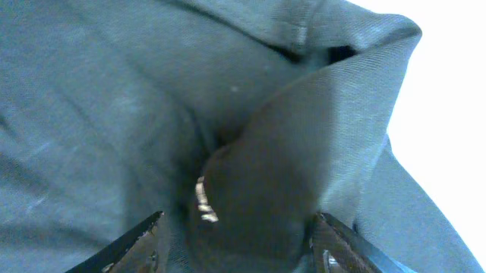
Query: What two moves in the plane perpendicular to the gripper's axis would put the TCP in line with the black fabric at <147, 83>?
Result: Left: 5.2 cm and up: 4.1 cm.
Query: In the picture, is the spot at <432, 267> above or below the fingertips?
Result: Below.
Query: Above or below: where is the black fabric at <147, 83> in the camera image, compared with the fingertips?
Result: Above.
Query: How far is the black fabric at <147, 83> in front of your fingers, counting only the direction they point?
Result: 6.5 cm.
